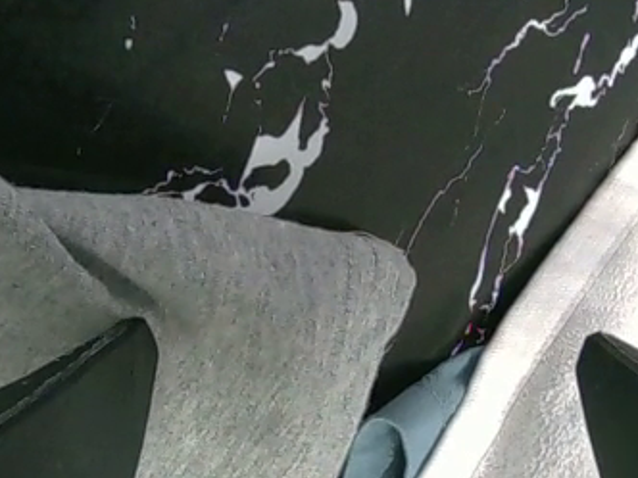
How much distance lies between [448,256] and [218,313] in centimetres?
8.1

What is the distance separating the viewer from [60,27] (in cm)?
12.8

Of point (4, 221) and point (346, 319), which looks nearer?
point (4, 221)

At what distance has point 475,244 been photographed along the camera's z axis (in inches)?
8.36

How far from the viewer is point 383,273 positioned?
0.564 feet

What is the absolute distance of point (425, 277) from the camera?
0.20 metres

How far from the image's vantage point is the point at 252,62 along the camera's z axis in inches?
5.94

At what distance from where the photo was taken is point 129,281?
0.14 meters

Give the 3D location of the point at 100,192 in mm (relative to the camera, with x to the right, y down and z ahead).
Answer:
(-40, -8, 142)

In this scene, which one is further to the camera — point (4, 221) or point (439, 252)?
point (439, 252)

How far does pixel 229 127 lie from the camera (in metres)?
0.15

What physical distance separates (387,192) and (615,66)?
9.3cm

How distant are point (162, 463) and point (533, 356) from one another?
0.12m

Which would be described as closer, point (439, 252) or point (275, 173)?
point (275, 173)

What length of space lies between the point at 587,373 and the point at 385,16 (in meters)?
0.09

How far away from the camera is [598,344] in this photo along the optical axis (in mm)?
134

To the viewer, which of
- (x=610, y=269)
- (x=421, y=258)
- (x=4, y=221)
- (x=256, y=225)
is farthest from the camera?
(x=610, y=269)

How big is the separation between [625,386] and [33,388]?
9.1 centimetres

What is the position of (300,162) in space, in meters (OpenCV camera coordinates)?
(-0.004, -0.017, 0.166)

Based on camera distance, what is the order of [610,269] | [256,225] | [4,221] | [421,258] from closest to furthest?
[4,221], [256,225], [421,258], [610,269]

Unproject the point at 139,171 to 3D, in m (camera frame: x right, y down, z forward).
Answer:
(-0.034, -0.013, 0.145)

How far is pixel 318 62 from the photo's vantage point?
16.0 cm

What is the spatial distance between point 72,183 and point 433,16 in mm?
90
